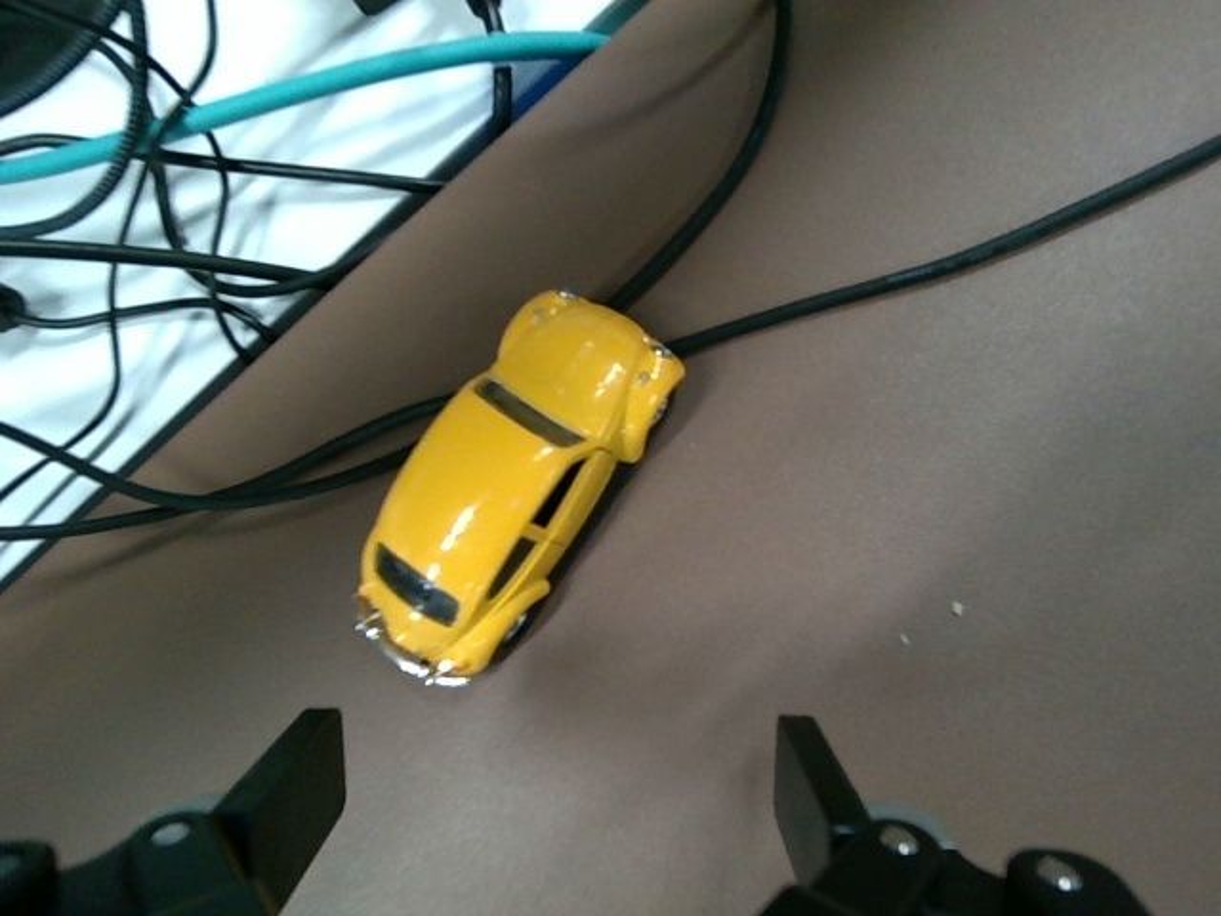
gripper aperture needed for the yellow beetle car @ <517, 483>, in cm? 4.7 cm
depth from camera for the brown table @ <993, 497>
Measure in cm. 18.9 cm
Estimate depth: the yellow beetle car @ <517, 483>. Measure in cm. 17.3 cm
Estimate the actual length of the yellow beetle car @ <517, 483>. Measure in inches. 4.2 in
